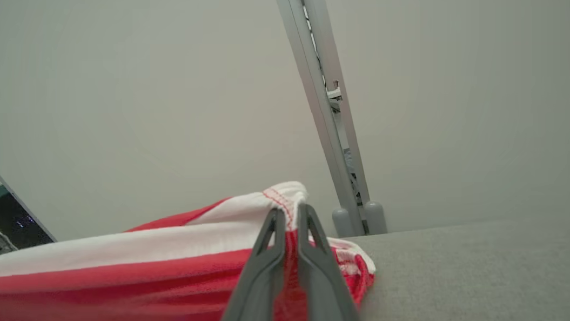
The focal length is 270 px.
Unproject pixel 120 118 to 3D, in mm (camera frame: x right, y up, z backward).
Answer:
(-364, 92, -601)

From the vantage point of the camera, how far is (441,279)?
0.768 feet

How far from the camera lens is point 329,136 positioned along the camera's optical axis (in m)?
0.52

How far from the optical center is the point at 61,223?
771 mm

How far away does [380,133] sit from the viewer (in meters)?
0.49

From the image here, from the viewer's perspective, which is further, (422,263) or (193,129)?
(193,129)

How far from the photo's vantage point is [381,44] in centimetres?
44.1

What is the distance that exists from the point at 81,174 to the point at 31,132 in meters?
0.16

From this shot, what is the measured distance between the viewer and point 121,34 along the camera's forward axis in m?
0.54

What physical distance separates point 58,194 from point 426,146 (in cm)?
92.9

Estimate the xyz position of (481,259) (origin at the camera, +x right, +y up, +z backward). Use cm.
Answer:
(19.0, -9.5, -24.1)

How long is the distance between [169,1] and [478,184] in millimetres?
643

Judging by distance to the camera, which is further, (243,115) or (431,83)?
(243,115)

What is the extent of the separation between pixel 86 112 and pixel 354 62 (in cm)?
58.9

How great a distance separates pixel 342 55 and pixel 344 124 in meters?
0.12

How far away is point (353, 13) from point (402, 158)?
25.9 cm

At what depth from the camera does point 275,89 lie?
0.50 metres

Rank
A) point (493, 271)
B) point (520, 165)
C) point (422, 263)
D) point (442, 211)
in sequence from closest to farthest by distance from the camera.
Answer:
1. point (493, 271)
2. point (422, 263)
3. point (520, 165)
4. point (442, 211)

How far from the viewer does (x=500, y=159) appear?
0.45m

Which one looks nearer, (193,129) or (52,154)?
(193,129)

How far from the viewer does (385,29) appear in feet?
1.42

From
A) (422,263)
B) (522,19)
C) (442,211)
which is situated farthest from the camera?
(442,211)

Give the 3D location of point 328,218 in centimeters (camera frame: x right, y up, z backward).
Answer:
(9.5, -12.7, -57.5)
